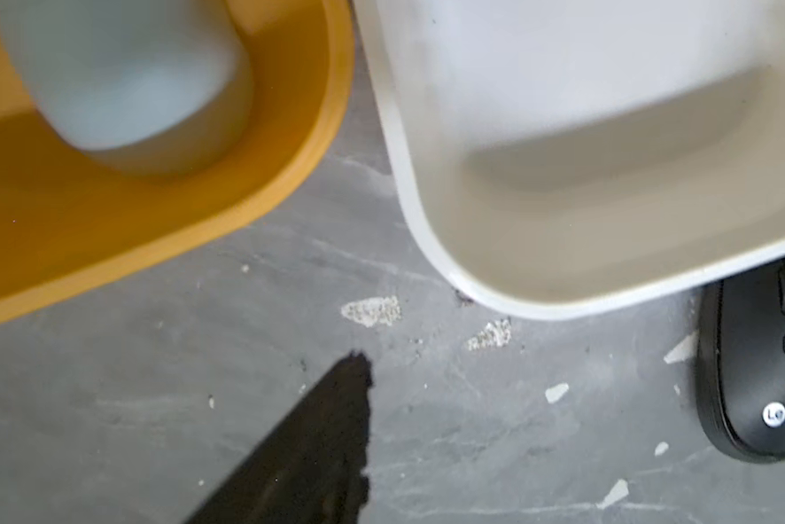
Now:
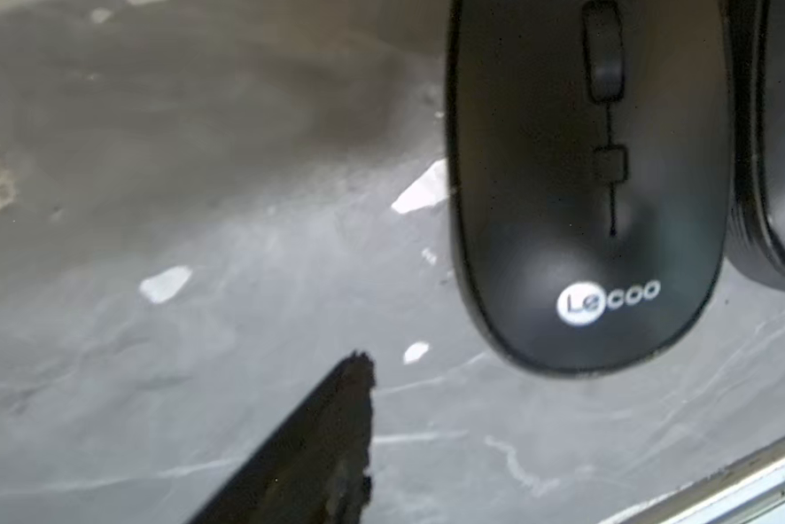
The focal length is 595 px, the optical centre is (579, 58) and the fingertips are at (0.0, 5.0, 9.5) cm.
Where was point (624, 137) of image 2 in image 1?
out of view
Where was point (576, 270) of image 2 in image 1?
[772, 395]
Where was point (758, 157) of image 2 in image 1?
out of view
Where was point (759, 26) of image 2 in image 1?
out of view
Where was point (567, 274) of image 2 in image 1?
[768, 396]
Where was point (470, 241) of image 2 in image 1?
[725, 376]
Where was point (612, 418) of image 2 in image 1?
[760, 511]
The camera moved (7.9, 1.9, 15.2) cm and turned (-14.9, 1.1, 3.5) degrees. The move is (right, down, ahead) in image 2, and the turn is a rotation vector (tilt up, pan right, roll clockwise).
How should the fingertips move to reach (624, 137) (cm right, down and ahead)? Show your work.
Match in image 1: out of view, so can't triangulate
Depth ≈ 11.0 cm
Right of the camera = (x − centre x) × depth ÷ focal length = (624 − 579) × 11.0 ÷ 595 = 0.8 cm
Down from the camera = (y − centre y) × depth ÷ focal length = (137 − 58) × 11.0 ÷ 595 = 1.5 cm
From the fingertips = (right, down, depth) − fingertips = (0.8, 1.5, 11.0) − (0.0, 5.0, 9.5) = (0.8, -3.5, 1.5) cm
Is that point where the fingertips would close? no
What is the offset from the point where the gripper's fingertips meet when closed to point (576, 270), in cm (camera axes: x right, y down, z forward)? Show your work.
Match in image 1: (772, 395)
Lens distortion: small
With the camera's turn undone = (772, 395) rotated by (14.9, -1.1, -3.5) degrees = (755, 202)
Disparity in x = 755 − 576 = 179 px
Pixels from centre = 755 − 579 = 176 px
Depth = (focal length × move right − pixels from centre × move ahead) ÷ disparity = (595 × 7.9 − 176 × 15.2) ÷ 179 = (4700.5 − 2675.2) ÷ 179 = 2025.3 ÷ 179 = 11.3 cm
Right of the camera ≈ -0.1 cm
Down from the camera ≈ 3.8 cm
From the fingertips = (right, down, depth) − fingertips = (-0.1, 3.8, 11.3) − (0.0, 5.0, 9.5) = (-0.1, -1.2, 1.8) cm
Is that point where the fingertips would close? no
